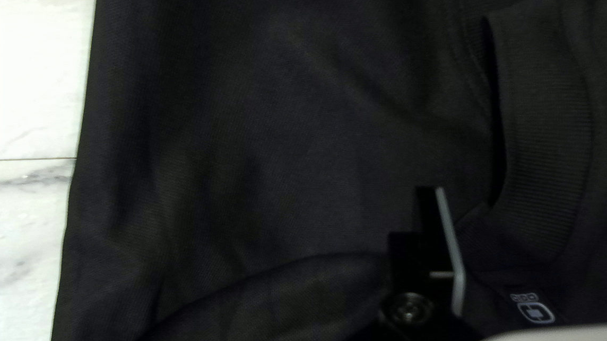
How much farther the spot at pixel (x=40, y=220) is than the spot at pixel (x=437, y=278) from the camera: 9.5 cm.
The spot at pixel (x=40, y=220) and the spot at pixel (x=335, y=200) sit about 10.0 cm from each other.
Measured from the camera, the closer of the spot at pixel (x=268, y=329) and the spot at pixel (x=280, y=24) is the spot at pixel (x=280, y=24).
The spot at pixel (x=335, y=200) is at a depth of 20.3 cm.
